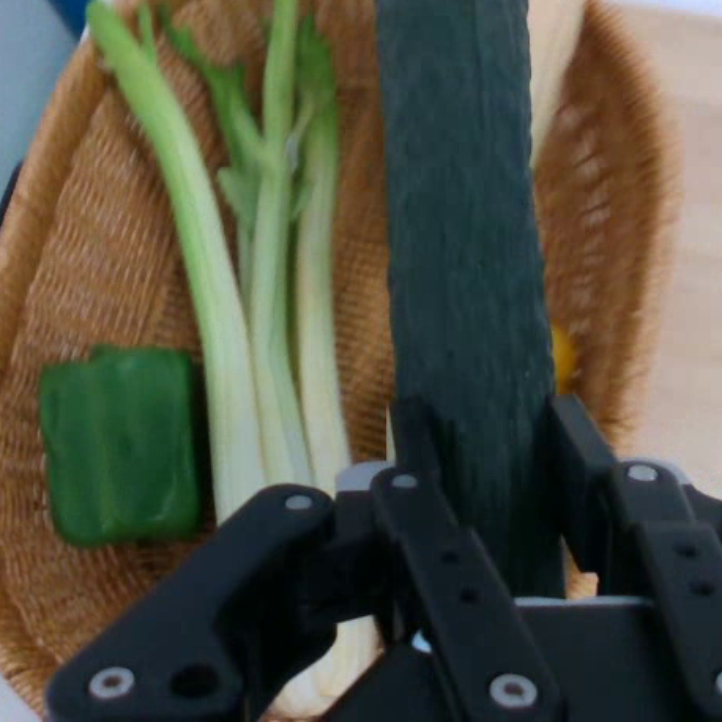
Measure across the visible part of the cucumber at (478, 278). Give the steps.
Physical size ≈ 3.2 cm
Endpoints: (390, 284), (544, 274)
Size in pixels = √((544 - 390)² + (284 - 274)²) = 154 px
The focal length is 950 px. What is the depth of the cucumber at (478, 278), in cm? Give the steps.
Depth = focal length × physical size / size in pixels = 950 × 3.2 / 154 = 19.7 cm
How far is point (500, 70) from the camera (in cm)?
20.3
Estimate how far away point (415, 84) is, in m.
0.20
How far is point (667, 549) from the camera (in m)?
0.12
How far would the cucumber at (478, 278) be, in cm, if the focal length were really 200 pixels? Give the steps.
Depth = focal length × physical size / size in pixels = 200 × 3.2 / 154 = 4.2 cm
